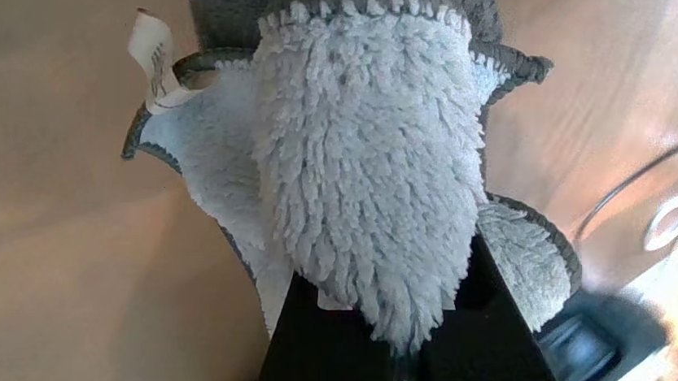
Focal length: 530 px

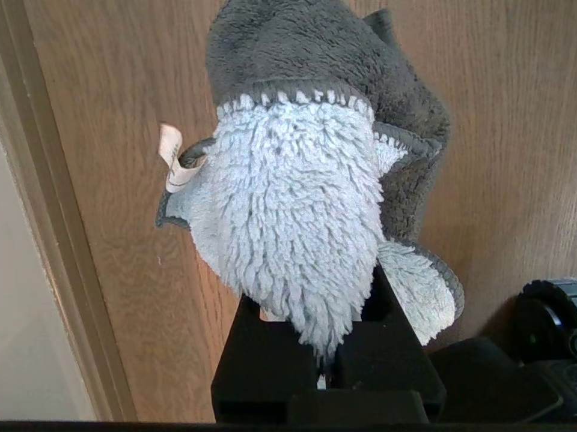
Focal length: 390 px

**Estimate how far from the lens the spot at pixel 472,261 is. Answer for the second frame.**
20.6 in.

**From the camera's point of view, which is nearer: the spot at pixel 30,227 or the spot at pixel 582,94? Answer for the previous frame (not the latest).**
The spot at pixel 30,227.

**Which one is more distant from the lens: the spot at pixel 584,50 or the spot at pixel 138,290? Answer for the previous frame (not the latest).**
The spot at pixel 584,50.

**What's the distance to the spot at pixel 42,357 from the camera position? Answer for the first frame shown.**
17.4 in.

